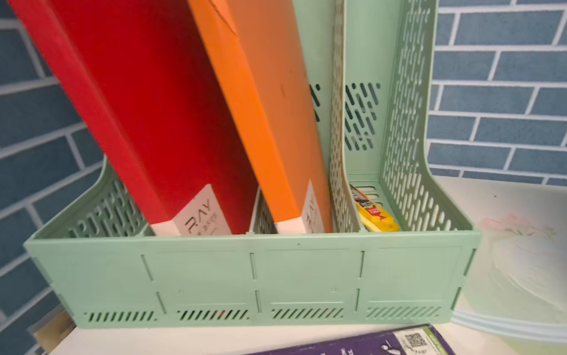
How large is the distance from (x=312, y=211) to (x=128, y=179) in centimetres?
13.9

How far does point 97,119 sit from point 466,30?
0.45 metres

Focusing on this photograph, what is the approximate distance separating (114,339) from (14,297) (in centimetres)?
12.1

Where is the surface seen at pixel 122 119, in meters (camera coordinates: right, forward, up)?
(-0.098, 0.191, 0.031)

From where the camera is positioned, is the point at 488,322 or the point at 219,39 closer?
the point at 219,39

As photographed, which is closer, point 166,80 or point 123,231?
point 166,80

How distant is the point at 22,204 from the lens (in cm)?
28.6

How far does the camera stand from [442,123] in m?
0.45

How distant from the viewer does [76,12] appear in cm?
17.8

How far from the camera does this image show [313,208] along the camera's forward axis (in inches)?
9.79

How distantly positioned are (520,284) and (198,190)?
0.31 meters

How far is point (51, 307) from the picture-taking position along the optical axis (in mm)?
299

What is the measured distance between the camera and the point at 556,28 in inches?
14.81

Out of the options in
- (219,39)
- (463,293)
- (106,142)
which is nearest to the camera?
(219,39)

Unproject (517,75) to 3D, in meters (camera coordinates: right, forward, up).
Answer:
(0.328, 0.405, 0.130)

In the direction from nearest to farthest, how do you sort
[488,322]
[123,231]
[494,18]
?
[488,322] < [123,231] < [494,18]

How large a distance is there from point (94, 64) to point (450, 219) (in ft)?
0.88

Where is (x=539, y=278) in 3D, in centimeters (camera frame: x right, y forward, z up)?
(25.7, 25.8, -9.4)

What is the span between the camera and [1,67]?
0.28 metres

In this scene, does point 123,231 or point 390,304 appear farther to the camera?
point 123,231

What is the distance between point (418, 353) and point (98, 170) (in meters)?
0.39

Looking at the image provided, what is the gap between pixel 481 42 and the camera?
40.4cm

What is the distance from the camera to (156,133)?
0.702ft
